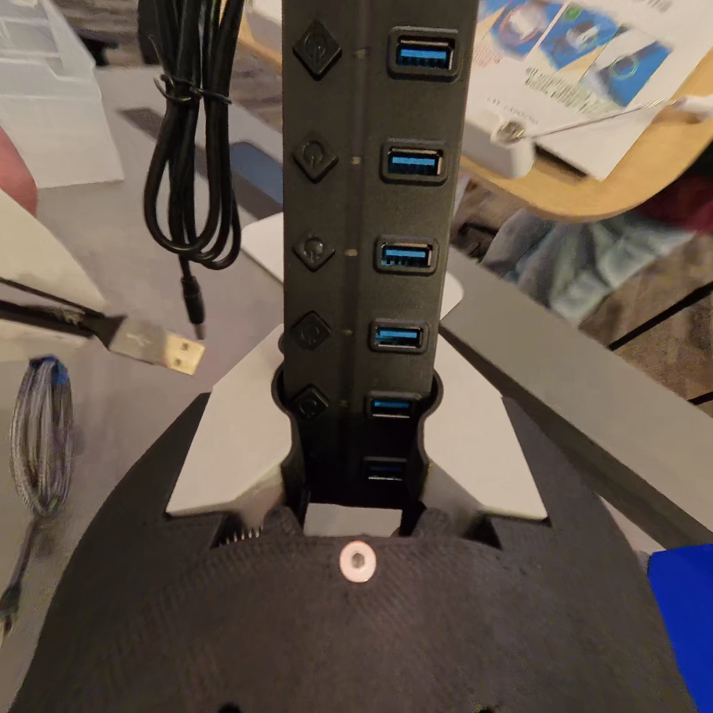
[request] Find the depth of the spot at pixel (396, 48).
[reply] The depth is 6.8 cm.
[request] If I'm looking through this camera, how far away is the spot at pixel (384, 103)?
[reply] That's 7.2 cm.
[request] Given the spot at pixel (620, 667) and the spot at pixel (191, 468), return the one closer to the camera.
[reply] The nearer one is the spot at pixel (620, 667).
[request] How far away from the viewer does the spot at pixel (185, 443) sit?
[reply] 7.4 cm from the camera.
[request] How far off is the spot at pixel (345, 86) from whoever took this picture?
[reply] Roughly 7.1 cm from the viewpoint.
